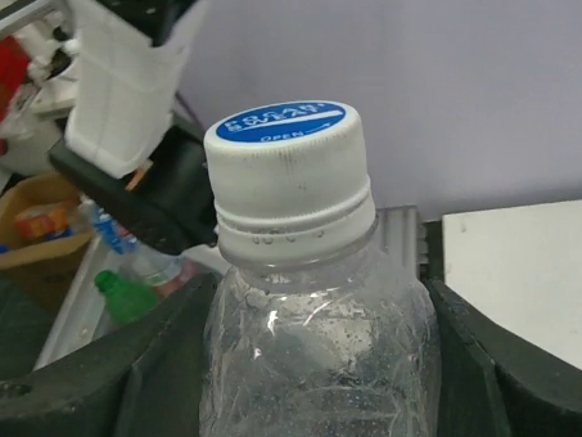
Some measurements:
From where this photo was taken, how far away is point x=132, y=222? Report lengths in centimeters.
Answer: 45.0
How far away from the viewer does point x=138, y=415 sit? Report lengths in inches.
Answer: 3.4
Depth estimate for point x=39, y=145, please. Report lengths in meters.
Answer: 2.482
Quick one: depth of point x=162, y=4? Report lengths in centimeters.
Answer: 25.7
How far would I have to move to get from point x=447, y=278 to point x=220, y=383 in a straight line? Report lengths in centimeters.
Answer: 66.4
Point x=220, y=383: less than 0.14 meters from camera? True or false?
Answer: True
